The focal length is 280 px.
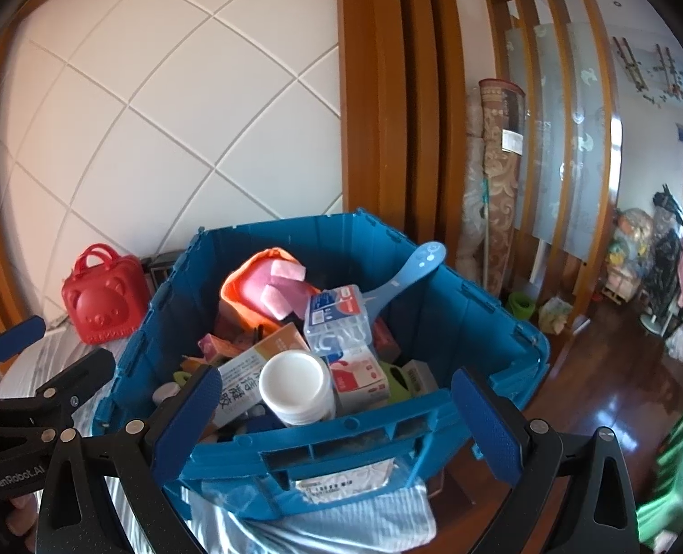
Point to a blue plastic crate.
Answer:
(356,433)

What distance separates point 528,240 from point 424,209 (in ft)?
2.32

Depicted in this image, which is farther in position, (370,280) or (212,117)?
(212,117)

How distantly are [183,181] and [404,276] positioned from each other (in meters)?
0.79

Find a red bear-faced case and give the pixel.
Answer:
(103, 307)

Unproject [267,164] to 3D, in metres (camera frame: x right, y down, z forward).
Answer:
(-0.245, -0.380, 0.861)

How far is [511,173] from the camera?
97.2cm

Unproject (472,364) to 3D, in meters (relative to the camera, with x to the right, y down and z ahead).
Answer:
(0.157, 0.104, 0.298)

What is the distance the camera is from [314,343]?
0.24m

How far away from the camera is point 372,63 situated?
0.72 metres

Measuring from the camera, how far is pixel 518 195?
1.07 meters

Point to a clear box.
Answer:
(338,320)

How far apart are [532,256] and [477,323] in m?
1.32

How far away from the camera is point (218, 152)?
2.577 ft

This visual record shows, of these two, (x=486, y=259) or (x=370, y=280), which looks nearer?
(x=370, y=280)

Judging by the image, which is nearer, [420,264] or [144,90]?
[420,264]

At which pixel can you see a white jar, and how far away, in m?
(295, 388), 0.160 m

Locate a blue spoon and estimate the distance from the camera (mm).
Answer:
(415,266), 380 mm

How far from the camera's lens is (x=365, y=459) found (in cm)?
17.6

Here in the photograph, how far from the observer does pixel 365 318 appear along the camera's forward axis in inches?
9.51

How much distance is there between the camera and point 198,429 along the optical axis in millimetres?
83

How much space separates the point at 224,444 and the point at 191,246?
1.386 ft
